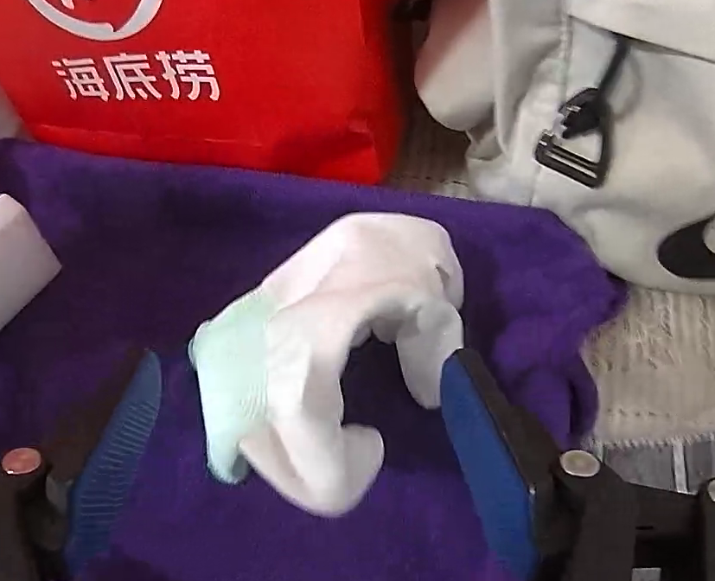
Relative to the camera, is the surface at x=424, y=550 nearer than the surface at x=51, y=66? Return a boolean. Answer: true
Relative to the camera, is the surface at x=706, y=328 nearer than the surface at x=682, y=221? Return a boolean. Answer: false
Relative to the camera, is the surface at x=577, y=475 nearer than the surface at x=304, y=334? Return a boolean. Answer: true
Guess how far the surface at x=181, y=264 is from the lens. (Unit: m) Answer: around 0.265 metres
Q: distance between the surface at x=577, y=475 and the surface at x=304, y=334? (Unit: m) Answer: around 0.108 metres
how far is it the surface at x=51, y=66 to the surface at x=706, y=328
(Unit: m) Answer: around 0.364 metres
